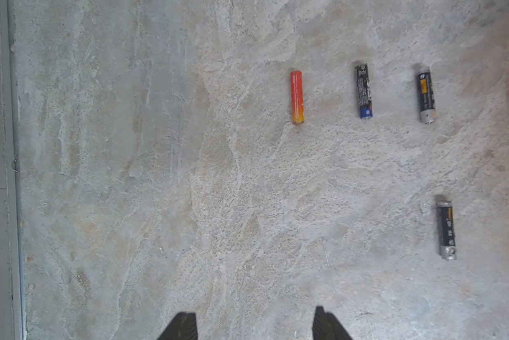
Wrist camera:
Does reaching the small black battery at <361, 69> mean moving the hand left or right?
right
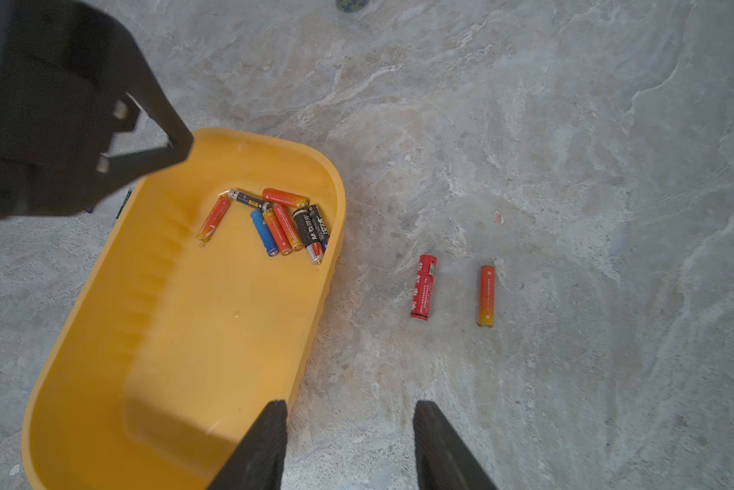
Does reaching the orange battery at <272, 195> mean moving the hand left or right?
left
